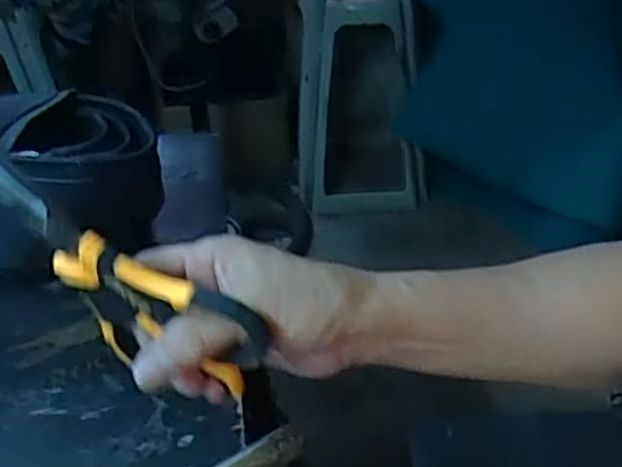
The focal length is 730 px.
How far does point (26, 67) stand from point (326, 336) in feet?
5.137

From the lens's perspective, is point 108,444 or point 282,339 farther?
point 108,444

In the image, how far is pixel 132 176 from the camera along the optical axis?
1.824ft

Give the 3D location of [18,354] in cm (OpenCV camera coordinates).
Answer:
(-19.6, 8.2, 51.5)

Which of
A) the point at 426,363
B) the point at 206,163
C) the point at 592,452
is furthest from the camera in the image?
the point at 206,163

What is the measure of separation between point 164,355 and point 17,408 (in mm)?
195

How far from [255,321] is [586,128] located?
167.0 centimetres

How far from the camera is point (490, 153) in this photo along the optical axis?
1.788 m

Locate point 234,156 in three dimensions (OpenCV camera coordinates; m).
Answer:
(-0.190, -0.194, 1.892)

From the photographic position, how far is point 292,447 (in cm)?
42.0

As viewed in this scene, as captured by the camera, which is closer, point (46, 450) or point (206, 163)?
point (46, 450)

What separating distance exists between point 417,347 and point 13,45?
5.072 feet

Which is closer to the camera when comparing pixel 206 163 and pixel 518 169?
pixel 206 163

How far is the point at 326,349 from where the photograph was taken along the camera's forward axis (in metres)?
0.360

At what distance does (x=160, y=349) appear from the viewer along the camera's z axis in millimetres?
331

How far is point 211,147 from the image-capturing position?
0.765 meters

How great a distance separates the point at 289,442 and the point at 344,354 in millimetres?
84

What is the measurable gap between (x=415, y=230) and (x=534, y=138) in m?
0.379

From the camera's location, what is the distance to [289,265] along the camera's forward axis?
14.20 inches

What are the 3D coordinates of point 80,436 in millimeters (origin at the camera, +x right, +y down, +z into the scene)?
(-138, 123, 454)

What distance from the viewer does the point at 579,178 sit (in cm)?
187.8

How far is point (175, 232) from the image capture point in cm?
61.4

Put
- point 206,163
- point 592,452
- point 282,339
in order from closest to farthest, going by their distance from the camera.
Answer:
1. point 282,339
2. point 592,452
3. point 206,163
